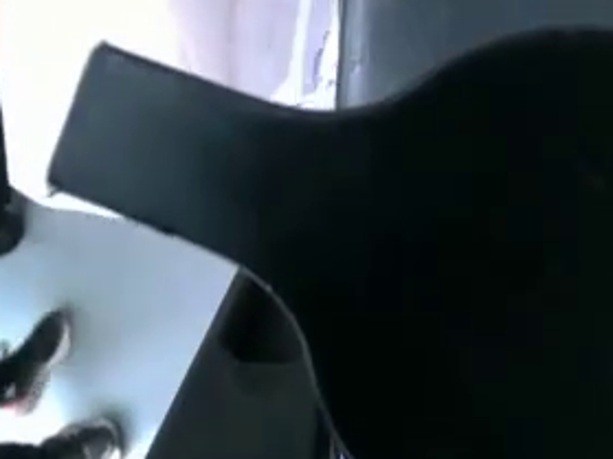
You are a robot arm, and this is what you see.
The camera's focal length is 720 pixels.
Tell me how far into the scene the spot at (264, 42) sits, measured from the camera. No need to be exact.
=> 41 cm from the camera.
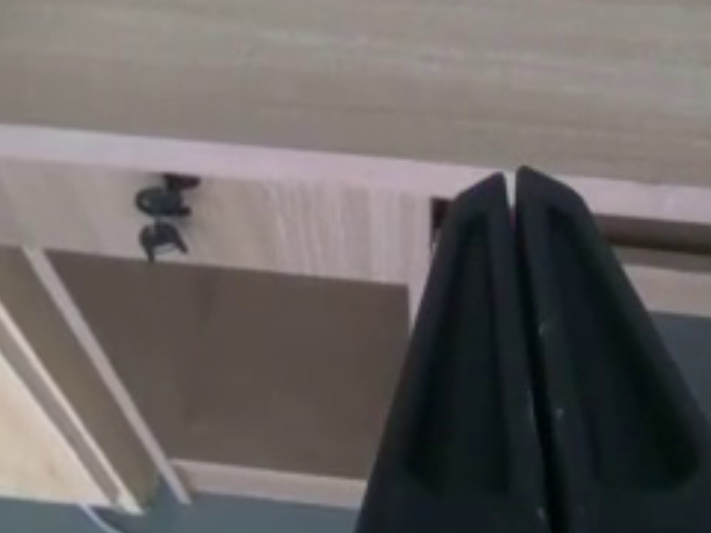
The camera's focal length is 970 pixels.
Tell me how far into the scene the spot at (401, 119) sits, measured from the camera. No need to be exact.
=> 51 cm from the camera.
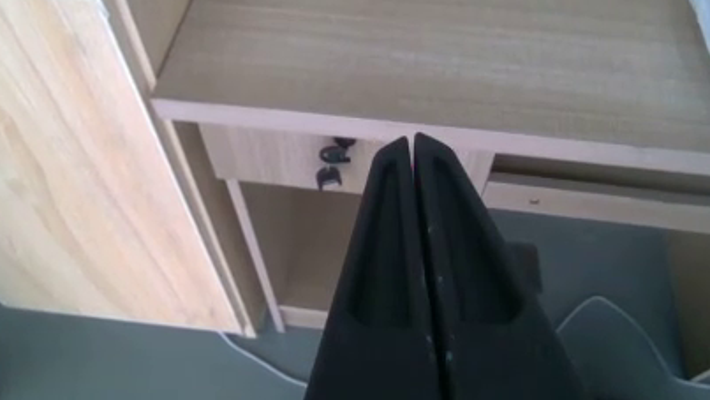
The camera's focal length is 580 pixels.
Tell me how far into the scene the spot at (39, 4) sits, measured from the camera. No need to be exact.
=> 42 cm from the camera.
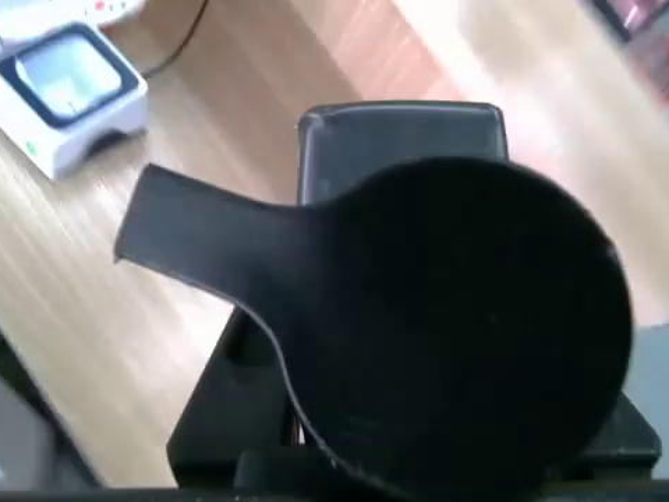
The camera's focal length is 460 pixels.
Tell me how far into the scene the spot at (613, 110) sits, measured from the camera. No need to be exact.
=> 38 cm from the camera.
